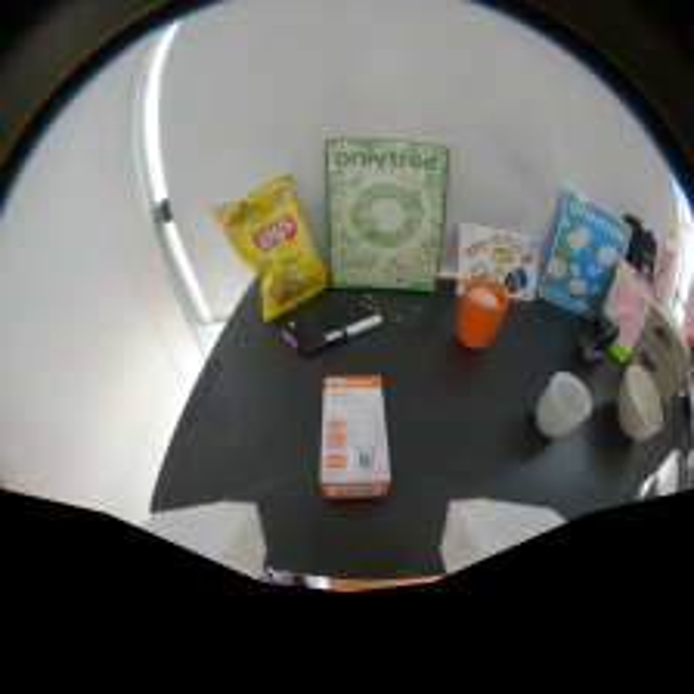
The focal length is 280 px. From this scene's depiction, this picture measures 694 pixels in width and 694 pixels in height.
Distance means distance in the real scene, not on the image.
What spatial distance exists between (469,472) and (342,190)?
1.504 feet

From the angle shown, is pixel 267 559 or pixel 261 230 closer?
pixel 267 559

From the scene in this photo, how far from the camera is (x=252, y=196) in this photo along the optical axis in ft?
1.205

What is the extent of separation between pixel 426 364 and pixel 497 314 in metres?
0.128

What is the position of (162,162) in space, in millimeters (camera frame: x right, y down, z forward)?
(-393, -397, 356)

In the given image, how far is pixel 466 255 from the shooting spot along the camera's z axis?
0.477 m

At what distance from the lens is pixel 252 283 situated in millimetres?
570

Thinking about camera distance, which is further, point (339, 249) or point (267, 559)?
point (339, 249)

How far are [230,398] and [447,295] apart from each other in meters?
0.435

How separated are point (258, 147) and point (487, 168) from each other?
425 millimetres

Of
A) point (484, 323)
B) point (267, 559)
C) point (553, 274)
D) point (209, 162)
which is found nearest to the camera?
point (267, 559)

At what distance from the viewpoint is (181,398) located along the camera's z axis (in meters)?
0.552

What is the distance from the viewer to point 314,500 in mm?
251

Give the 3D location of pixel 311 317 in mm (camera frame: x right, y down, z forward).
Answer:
(-61, -53, 454)

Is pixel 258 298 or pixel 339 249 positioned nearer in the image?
pixel 339 249

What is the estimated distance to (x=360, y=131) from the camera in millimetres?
349

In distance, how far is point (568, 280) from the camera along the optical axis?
45.4cm

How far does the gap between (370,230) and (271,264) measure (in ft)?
0.600

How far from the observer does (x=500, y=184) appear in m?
0.384

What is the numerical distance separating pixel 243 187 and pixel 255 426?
43.7 cm

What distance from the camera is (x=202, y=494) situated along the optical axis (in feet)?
0.808

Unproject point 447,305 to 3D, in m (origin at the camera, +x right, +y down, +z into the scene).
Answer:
(0.192, -0.084, 0.490)

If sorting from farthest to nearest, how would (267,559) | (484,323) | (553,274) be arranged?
(553,274) → (484,323) → (267,559)
